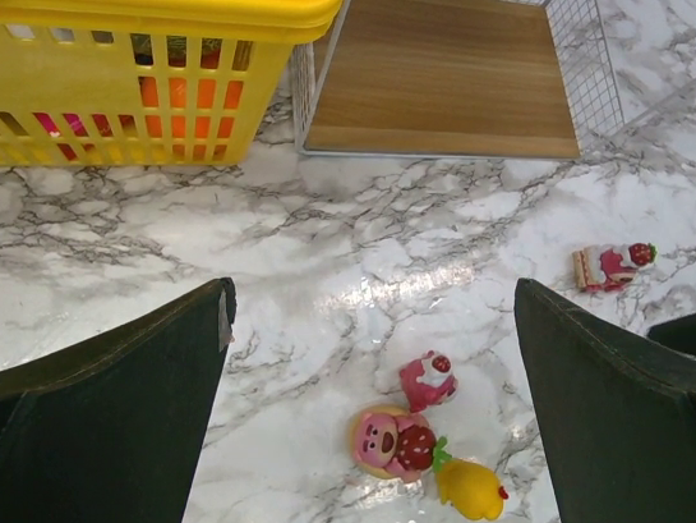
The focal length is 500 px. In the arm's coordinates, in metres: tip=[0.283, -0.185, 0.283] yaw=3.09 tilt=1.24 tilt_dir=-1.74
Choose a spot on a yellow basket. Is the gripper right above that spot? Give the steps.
Yellow basket: at (72, 97)
Where the gripper would land: (278, 362)
Offset right in the picture ≈ -0.134 m
Offset up in the picture ≈ 0.127 m
Picture right, in the arm's axes = (cos(yaw), sin(yaw)) = (cos(3.09), sin(3.09)) = (-0.999, 0.052)
Picture up, in the arm's axes = (-sin(yaw), cos(yaw)) = (-0.052, -0.999)
Move = offset right · picture right + offset up · picture up = -0.134 · (-0.999, 0.052) + 0.127 · (-0.052, -0.999) = (0.127, -0.134) m
New position = tip + move = (0.283, -0.185) + (0.127, -0.134) = (0.410, -0.319) m
Length of the move = √(0.127² + (-0.134)²) = 0.185 m
Lined up (within 0.02 m)? 0.185 ≥ 0.02, so no
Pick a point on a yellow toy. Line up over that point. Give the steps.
Yellow toy: at (469, 485)
Where the gripper would land: (278, 362)
Offset right in the picture ≈ 0.138 m
Offset up in the picture ≈ -0.087 m
Picture right, in the arm's axes = (cos(yaw), sin(yaw)) = (cos(3.09), sin(3.09)) = (-0.999, 0.052)
Picture up, in the arm's axes = (-sin(yaw), cos(yaw)) = (-0.052, -0.999)
Move = offset right · picture right + offset up · picture up = 0.138 · (-0.999, 0.052) + (-0.087) · (-0.052, -0.999) = (-0.133, 0.094) m
New position = tip + move = (0.283, -0.185) + (-0.133, 0.094) = (0.150, -0.091) m
Length of the move = √((-0.133)² + 0.094²) = 0.163 m
Already lined up (within 0.02 m)? 0.163 ≥ 0.02, so no
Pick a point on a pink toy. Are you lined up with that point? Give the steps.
Pink toy: at (429, 381)
Where the gripper would land: (278, 362)
Offset right in the picture ≈ 0.104 m
Offset up in the picture ≈ -0.016 m
Picture right, in the arm's axes = (cos(yaw), sin(yaw)) = (cos(3.09), sin(3.09)) = (-0.999, 0.052)
Picture up, in the arm's axes = (-sin(yaw), cos(yaw)) = (-0.052, -0.999)
Move = offset right · picture right + offset up · picture up = 0.104 · (-0.999, 0.052) + (-0.016) · (-0.052, -0.999) = (-0.103, 0.021) m
New position = tip + move = (0.283, -0.185) + (-0.103, 0.021) = (0.180, -0.164) m
Length of the move = √((-0.103)² + 0.021²) = 0.105 m
Lined up (within 0.02 m)? 0.105 ≥ 0.02, so no
